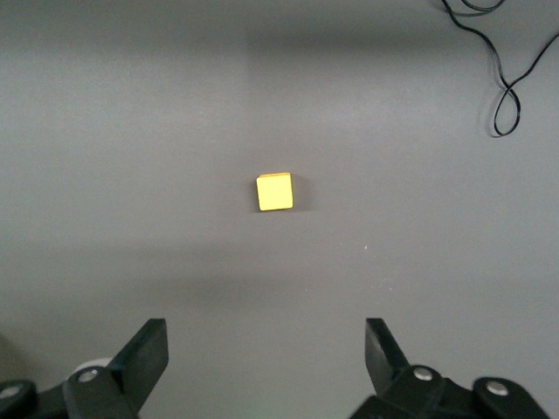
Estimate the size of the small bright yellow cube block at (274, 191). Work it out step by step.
Physical size: about 5.3 cm
Endpoints: (273, 174), (276, 209)
Size in pixels = sqrt((276 - 273)^2 + (209 - 174)^2) = 35 px
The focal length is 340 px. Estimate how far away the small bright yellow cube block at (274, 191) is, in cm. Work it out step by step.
Depth = focal length * physical size / size in pixels = 340 * 5.3 / 35 = 51.5 cm
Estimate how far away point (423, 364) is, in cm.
61.1
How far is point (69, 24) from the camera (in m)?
0.53
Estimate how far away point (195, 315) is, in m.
0.61
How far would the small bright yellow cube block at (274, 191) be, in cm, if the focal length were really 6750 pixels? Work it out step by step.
Depth = focal length * physical size / size in pixels = 6750 * 5.3 / 35 = 1022.1 cm
